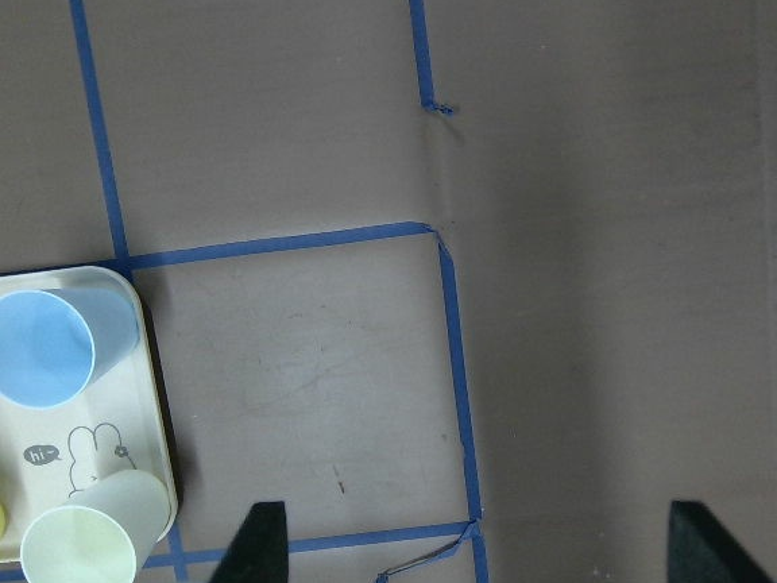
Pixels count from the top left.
Operator: distance from fingertips to the smooth pale blue plastic cup?
Robot: The gap is 16.5 inches.
